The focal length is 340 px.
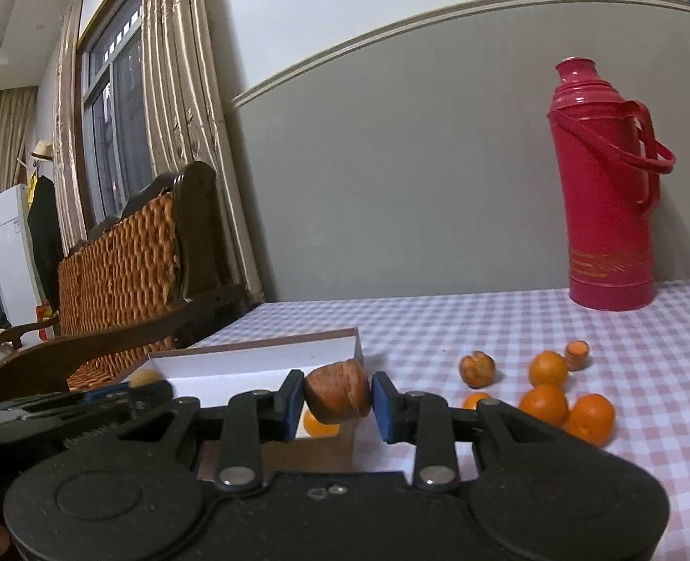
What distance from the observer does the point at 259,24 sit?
2.338 ft

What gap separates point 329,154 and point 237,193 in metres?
0.271

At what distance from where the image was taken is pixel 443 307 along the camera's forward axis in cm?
54.9

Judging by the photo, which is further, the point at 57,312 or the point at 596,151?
the point at 57,312

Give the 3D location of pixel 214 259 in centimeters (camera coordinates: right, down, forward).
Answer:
(-32.7, -5.5, 80.9)

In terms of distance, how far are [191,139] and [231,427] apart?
936mm

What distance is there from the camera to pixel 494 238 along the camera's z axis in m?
0.571

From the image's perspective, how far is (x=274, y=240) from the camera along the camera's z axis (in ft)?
2.742

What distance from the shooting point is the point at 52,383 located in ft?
1.263

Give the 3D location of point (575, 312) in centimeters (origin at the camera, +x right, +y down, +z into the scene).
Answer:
(32.5, 4.0, 39.8)

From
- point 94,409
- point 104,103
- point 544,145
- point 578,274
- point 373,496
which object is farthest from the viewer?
point 104,103

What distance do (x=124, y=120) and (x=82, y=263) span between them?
0.736 m

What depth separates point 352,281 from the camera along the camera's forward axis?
0.749 meters

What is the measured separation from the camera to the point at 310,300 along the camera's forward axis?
82.4 cm

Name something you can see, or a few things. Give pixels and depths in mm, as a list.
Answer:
- box (301,349): 417 mm
- thermos (606,194): 339 mm
- wrinkled reddish-brown fruit (339,391): 125 mm

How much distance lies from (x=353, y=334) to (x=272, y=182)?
20.85 inches

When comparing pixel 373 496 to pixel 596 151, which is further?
pixel 596 151

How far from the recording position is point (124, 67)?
48.22 inches
